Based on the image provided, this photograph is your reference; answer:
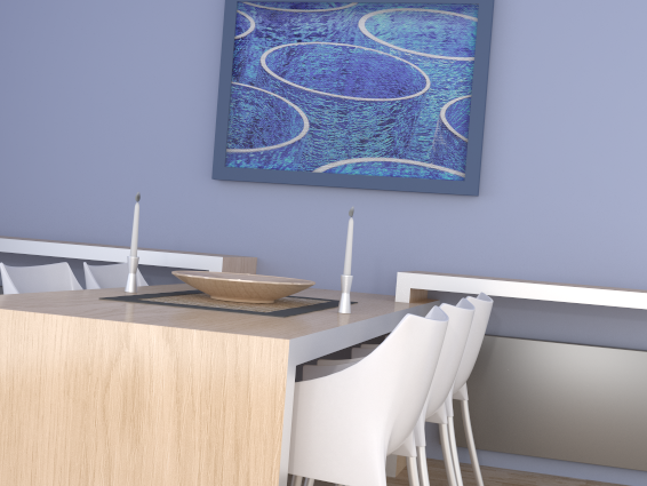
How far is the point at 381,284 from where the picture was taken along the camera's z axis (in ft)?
15.3

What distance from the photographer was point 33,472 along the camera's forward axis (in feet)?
8.15

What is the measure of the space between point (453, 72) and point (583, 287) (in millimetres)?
1151

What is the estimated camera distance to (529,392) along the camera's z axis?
4.39 metres

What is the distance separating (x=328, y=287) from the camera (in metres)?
4.71

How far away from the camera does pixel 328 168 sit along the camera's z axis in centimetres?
465

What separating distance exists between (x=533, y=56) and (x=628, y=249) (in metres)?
0.94

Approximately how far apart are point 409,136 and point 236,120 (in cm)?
83

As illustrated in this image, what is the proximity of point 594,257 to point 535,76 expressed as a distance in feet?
2.75

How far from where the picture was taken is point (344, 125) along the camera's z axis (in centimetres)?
464

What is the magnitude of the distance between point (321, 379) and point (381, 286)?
2205 millimetres

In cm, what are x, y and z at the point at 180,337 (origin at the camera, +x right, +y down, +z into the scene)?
(-34, 22, 239)

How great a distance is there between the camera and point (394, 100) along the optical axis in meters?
4.58

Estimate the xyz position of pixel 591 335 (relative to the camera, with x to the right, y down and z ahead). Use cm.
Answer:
(116, 40, 441)

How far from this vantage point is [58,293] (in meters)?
3.18

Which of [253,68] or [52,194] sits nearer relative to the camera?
[253,68]

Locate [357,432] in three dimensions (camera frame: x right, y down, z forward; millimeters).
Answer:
(81, 457, 2435)

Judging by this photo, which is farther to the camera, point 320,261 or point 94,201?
point 94,201

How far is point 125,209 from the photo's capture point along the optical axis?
499 cm

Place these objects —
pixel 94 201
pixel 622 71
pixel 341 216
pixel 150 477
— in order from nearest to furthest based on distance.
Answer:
pixel 150 477 → pixel 622 71 → pixel 341 216 → pixel 94 201

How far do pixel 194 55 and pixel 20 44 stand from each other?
3.17ft

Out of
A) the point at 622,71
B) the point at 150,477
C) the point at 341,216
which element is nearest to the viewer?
the point at 150,477

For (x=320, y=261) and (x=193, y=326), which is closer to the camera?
(x=193, y=326)
